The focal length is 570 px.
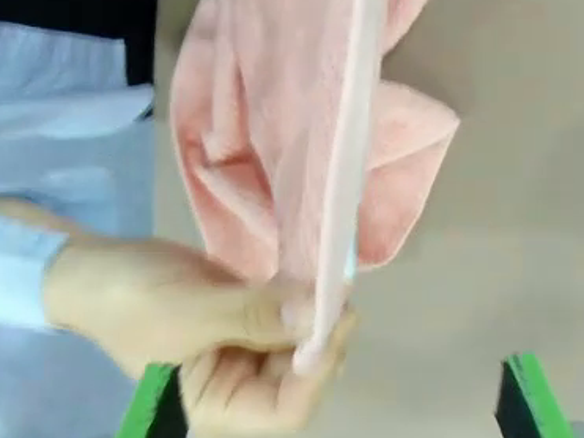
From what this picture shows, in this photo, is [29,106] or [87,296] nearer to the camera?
[87,296]

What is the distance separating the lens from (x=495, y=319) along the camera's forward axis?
536 mm

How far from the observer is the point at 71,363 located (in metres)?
1.927

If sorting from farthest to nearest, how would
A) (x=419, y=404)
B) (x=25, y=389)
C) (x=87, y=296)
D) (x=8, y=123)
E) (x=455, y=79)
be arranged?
(x=25, y=389) > (x=419, y=404) > (x=455, y=79) > (x=8, y=123) > (x=87, y=296)

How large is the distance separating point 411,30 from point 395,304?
0.272 m

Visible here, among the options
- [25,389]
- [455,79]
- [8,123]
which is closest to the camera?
[8,123]

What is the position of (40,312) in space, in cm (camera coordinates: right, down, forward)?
(-13.4, 4.9, 28.0)

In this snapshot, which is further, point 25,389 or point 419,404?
point 25,389

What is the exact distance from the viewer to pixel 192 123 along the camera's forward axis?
1.999 ft

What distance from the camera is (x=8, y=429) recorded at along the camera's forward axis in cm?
216.9

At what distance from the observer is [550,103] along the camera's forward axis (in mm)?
484

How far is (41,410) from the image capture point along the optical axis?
2.052 meters

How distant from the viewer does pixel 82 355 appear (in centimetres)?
189.9

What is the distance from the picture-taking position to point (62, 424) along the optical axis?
202.4 centimetres

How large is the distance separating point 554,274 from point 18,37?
0.555 m

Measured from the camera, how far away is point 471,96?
50.8 centimetres

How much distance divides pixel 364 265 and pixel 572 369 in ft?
0.793

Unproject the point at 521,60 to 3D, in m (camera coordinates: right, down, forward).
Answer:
(0.212, -0.148, 0.487)

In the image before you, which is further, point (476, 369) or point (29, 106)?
point (476, 369)

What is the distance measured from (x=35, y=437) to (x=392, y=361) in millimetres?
2081

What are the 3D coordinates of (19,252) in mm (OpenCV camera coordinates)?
(-147, 18, 284)

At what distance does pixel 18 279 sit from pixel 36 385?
2043 millimetres

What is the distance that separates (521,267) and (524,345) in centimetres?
8.3
